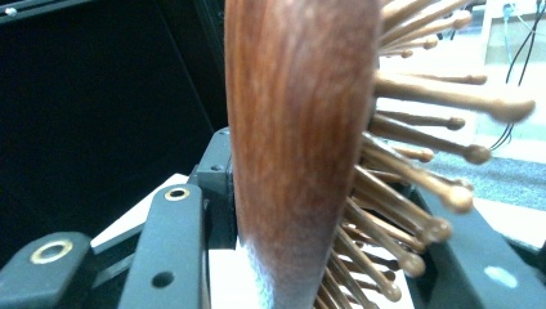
point (545, 224) range from camera ... 29.5 cm
Euclidean distance point (218, 39) to point (545, 224) ... 109.8 cm
range to point (137, 102) ... 107.1 cm
